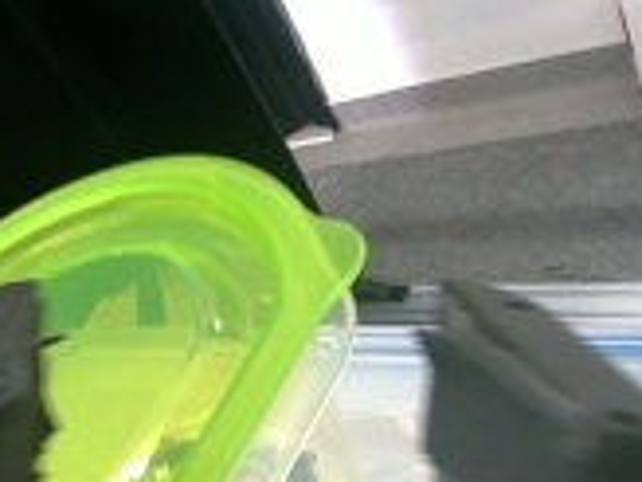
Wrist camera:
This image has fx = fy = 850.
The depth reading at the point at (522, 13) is 166 centimeters.
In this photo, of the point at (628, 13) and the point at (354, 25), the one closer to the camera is the point at (628, 13).
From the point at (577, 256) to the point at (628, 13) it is 41 centimeters.
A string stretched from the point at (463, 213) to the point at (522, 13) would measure 38 centimeters.
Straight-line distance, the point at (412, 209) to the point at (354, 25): 43 centimeters.
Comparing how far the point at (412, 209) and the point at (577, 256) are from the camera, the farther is the point at (412, 209).
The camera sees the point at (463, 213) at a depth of 159 centimeters.
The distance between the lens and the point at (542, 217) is 151 centimeters.
